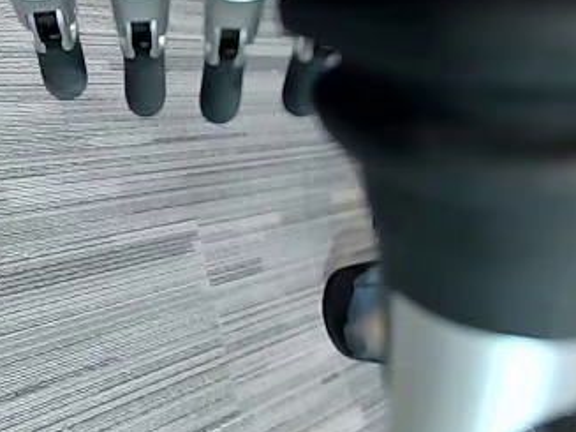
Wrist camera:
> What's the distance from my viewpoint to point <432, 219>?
The camera is 6 centimeters from point <432, 219>.
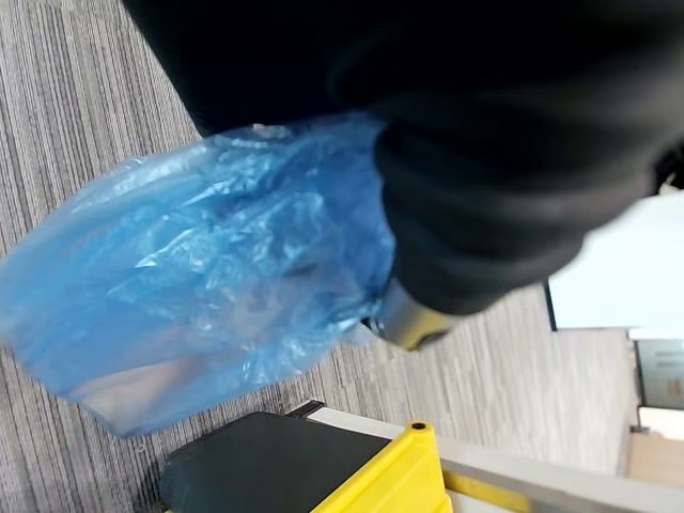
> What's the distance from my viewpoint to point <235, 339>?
The camera is 11 centimeters from point <235, 339>.
